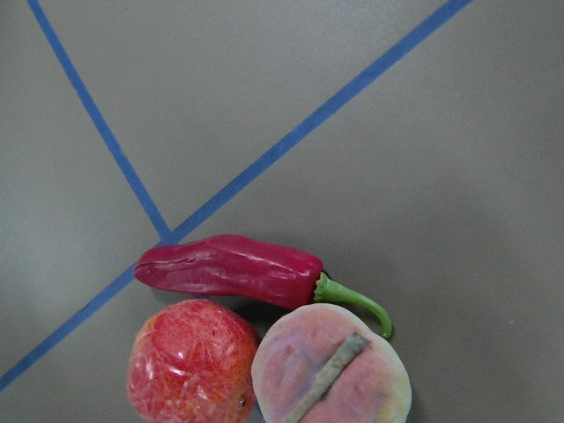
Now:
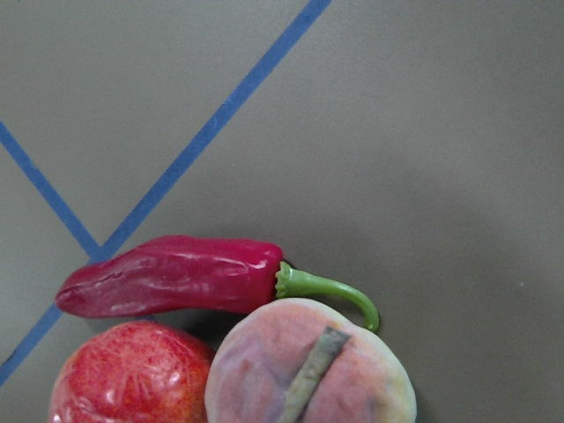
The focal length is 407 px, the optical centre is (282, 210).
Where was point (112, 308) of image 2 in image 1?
[180, 285]
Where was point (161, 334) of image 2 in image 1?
[221, 313]
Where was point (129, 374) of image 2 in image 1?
[199, 341]
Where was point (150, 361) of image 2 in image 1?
[213, 333]
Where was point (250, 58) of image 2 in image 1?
[319, 98]
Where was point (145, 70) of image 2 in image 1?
[228, 91]
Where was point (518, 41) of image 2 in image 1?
[545, 125]
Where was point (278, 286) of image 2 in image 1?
[316, 292]
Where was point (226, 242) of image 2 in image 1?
[279, 250]
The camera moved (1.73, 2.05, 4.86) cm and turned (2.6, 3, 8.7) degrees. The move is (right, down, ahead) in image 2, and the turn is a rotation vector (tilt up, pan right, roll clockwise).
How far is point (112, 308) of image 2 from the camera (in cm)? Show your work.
Same point in image 1: (180, 285)
Lens distortion: small
With the camera's turn undone = (180, 285) rotated by (-2.6, -3, -8.7) degrees = (170, 322)
Disparity in x = 170 - 112 = 58 px
Pixels from centre = 170 - 282 = -112 px
Depth = (focal length × move right - pixels from centre × move ahead) / disparity = (407 × 1.73 - (-112) × 4.86) / 58 = (704.11 - (-544.32)) / 58 = 1248.43 / 58 = 21.5 cm
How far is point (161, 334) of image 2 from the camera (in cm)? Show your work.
Same point in image 1: (221, 313)
Lens distortion: small
With the camera's turn undone = (221, 313) rotated by (-2.6, -3, -8.7) degrees = (216, 344)
Disparity in x = 216 - 161 = 55 px
Pixels from centre = 216 - 282 = -66 px
Depth = (focal length × move right - pixels from centre × move ahead) / disparity = (407 × 1.73 - (-66) × 4.86) / 55 = (704.11 - (-320.76)) / 55 = 1024.87 / 55 = 18.6 cm
